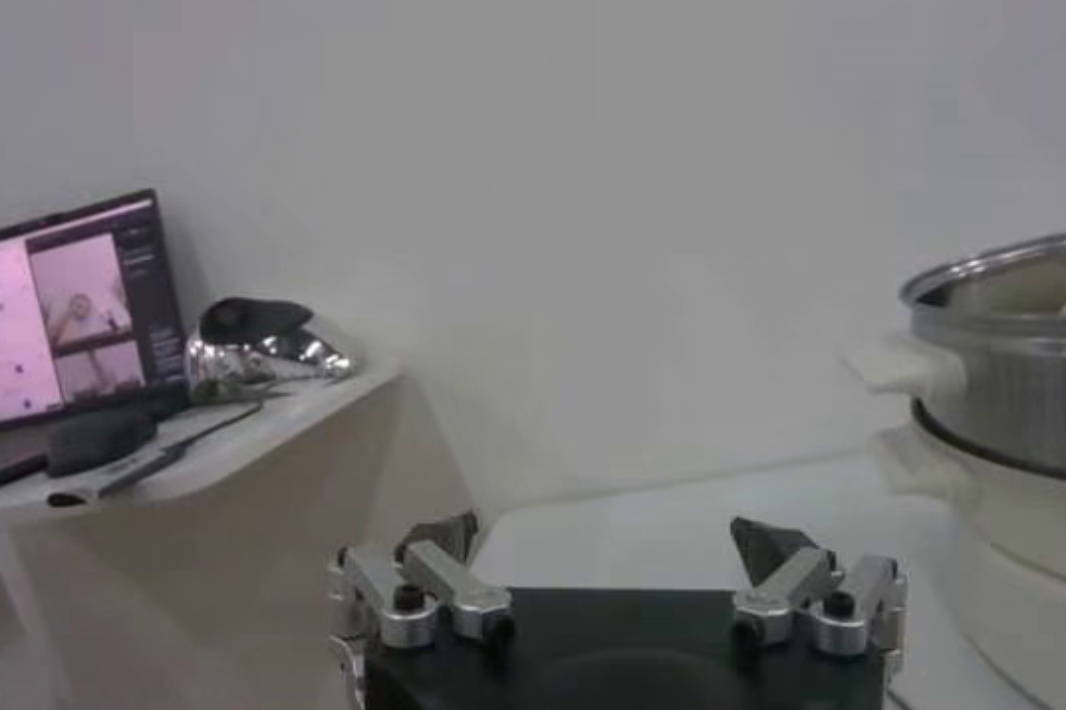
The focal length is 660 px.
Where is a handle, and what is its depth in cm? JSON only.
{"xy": [906, 365], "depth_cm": 33.0}
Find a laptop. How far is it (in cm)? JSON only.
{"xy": [64, 336], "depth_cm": 79.6}
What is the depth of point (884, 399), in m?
0.69
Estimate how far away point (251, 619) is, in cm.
88.9
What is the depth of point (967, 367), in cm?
31.3
